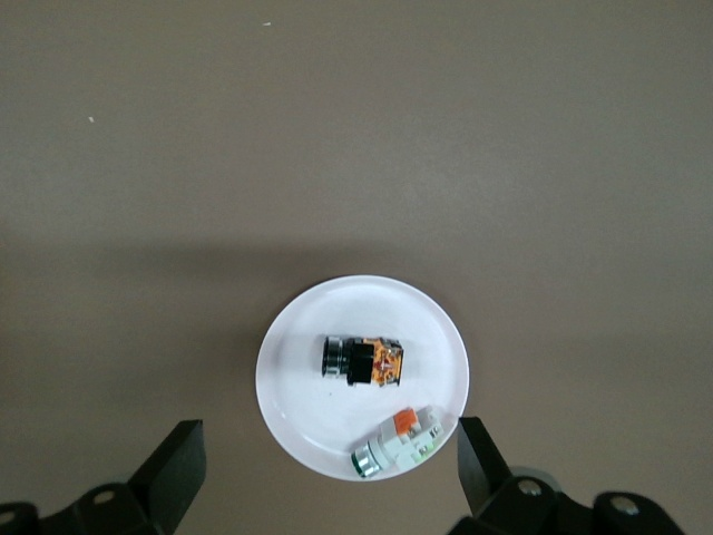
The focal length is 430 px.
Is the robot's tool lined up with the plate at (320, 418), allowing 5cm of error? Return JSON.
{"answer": false}
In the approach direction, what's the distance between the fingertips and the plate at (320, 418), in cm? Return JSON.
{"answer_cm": 22}
